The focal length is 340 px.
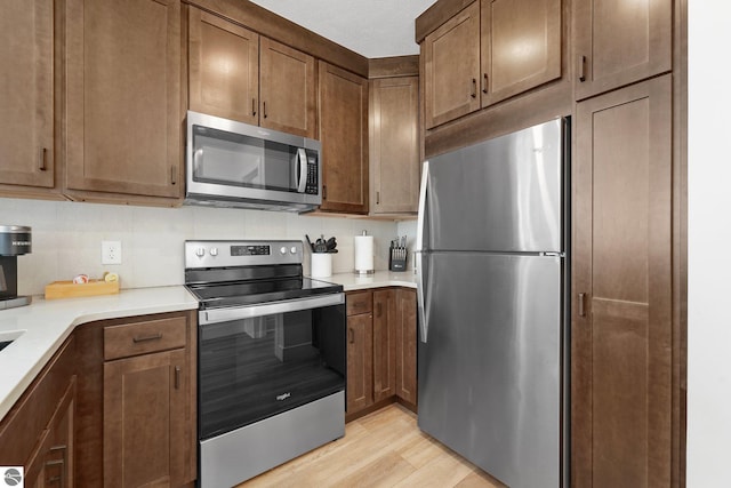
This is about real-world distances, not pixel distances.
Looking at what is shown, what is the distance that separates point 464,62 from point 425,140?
1.54ft

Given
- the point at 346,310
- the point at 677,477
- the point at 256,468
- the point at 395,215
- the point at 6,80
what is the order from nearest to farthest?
the point at 677,477, the point at 6,80, the point at 256,468, the point at 346,310, the point at 395,215

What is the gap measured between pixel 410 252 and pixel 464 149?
1346mm

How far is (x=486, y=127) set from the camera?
172cm

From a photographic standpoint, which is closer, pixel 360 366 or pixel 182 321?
pixel 182 321

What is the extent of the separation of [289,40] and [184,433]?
7.23ft

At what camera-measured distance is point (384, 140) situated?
2.48 meters

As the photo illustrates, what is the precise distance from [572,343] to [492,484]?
2.86ft

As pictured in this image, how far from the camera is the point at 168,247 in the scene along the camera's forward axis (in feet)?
6.53

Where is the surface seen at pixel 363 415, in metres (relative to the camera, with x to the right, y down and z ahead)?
(-0.01, 1.17, 2.30)

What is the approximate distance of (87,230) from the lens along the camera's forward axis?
1.77 meters

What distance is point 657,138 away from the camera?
113 cm

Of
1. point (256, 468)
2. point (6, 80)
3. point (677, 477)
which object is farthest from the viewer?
point (256, 468)

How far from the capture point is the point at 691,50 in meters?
1.06

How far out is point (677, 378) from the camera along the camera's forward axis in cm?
110

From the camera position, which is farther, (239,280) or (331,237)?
(331,237)

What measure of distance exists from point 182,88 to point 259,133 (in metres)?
0.42

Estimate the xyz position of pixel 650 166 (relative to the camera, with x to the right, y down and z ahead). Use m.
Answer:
(0.97, -0.27, 1.15)

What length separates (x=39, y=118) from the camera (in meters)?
1.39

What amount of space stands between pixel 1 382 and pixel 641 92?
6.36 ft

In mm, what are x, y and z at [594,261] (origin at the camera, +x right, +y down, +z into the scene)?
(884, 66, 1304)

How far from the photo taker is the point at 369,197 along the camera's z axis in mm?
2490

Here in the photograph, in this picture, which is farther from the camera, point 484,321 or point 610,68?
point 484,321
